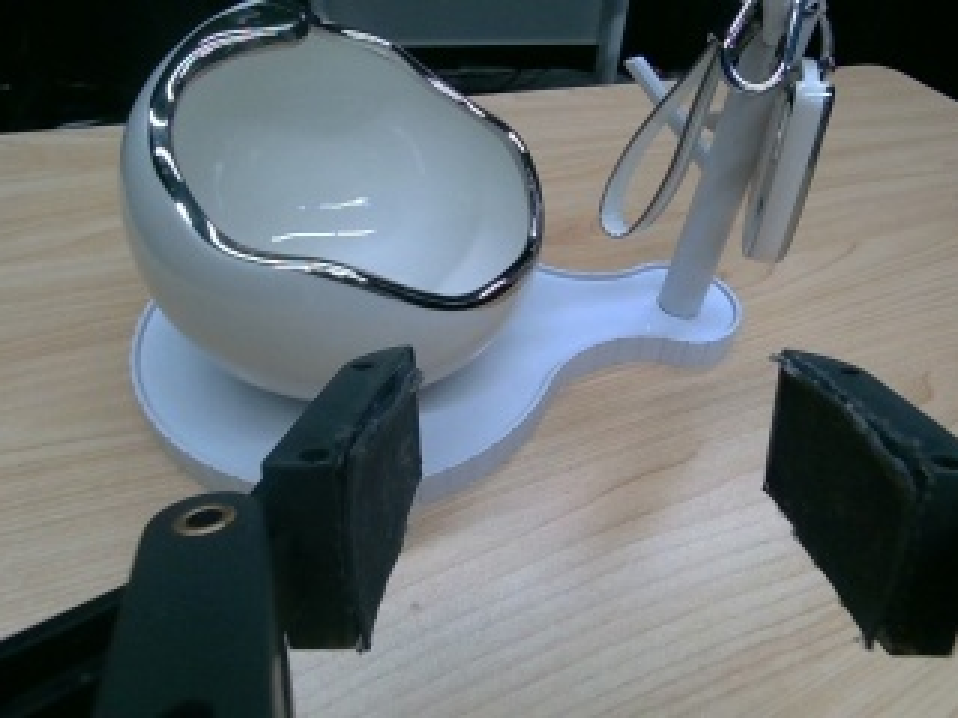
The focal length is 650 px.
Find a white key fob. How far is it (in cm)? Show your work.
Pixel: (785, 166)
Edge pixels: (760, 257), (817, 65)
Size in pixels = √((817 − 760)² + (257 − 65)²) = 200 px
True size ≈ 6.4 cm
Depth = focal length × true size / size in pixels = 650 × 6.4 / 200 = 20.8 cm
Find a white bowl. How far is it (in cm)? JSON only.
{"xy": [333, 192], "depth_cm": 26.0}
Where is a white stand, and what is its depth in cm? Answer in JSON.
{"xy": [588, 321], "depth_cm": 28.9}
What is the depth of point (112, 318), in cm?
27.5
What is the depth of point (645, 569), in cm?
22.1
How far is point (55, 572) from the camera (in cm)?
19.7
